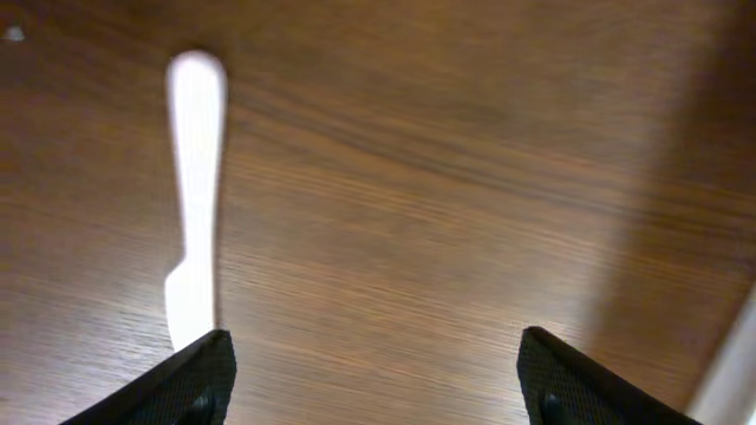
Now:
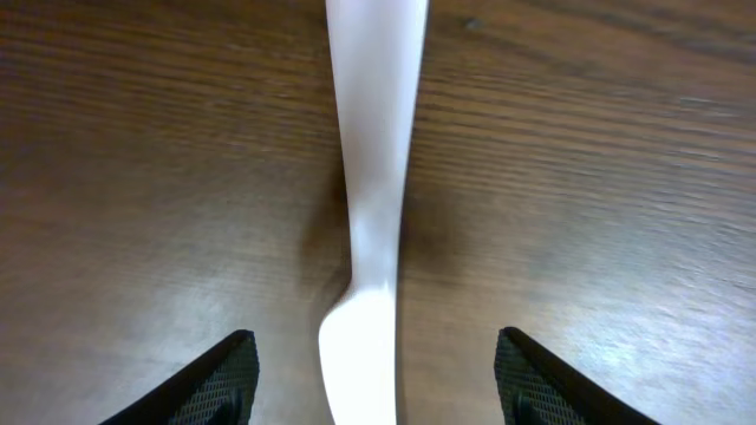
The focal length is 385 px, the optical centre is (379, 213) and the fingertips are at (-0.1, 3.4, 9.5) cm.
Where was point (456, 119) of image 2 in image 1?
[240, 170]
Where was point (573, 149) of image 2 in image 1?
[302, 190]
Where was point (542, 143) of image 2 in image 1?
[285, 186]
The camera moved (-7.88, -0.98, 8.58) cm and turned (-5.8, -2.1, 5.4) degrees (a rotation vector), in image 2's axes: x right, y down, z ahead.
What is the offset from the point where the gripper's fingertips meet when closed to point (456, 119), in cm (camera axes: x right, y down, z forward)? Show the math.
Match in image 1: (240, 170)
Lens distortion: small
Without the rotation = (240, 170) rotated by (5.8, 2.1, -5.4) degrees = (249, 144)
Disparity in x = 249 - 456 = -207 px
Pixels from centre = 249 - 379 = -130 px
Depth = (focal length × move right - pixels from centre × move ahead) / disparity = (385 × (-7.88) - (-130) × 8.58) / (-207) = (-3033.8 - (-1115.4)) / (-207) = -1918.4 / (-207) = 9.3 cm
Right of the camera = (x - centre x) × depth / focal length = (456 - 379) × 9.3 / 385 = 1.9 cm
Down from the camera = (y - centre y) × depth / focal length = (119 - 213) × 9.3 / 385 = -2.3 cm
Offset = (right, down, depth) - fingertips = (1.9, -2.3, 9.3) - (-0.1, 3.4, 9.5) = (2.0, -5.7, -0.2) cm
Is that point where the fingertips would close? no
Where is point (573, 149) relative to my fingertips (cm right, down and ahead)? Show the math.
Match in image 1: (302, 190)
Lens distortion: small
Without the rotation = (302, 190) rotated by (5.8, 2.1, -5.4) degrees = (312, 158)
Disparity in x = 312 - 573 = -261 px
Pixels from centre = 312 - 379 = -67 px
Depth = (focal length × move right - pixels from centre × move ahead) / disparity = (385 × (-7.88) - (-67) × 8.58) / (-261) = (-3033.8 - (-574.86)) / (-261) = -2458.94 / (-261) = 9.4 cm
Right of the camera = (x - centre x) × depth / focal length = (573 - 379) × 9.4 / 385 = 4.7 cm
Down from the camera = (y - centre y) × depth / focal length = (149 - 213) × 9.4 / 385 = -1.6 cm
Offset = (right, down, depth) - fingertips = (4.7, -1.6, 9.4) - (-0.1, 3.4, 9.5) = (4.8, -5.0, -0.1) cm
Is that point where the fingertips would close? no
